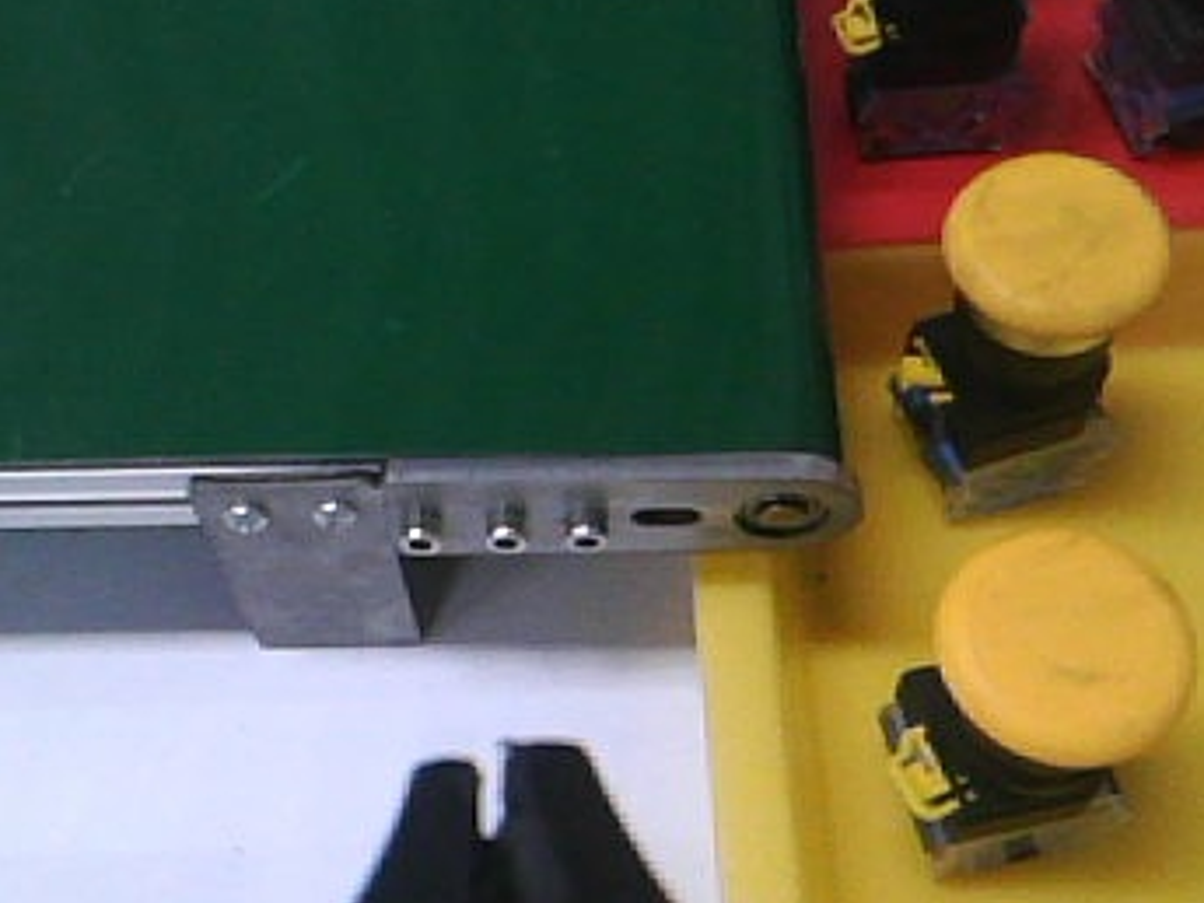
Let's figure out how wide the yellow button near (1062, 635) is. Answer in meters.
Approximately 0.037 m
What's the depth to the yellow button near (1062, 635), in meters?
Approximately 0.263 m
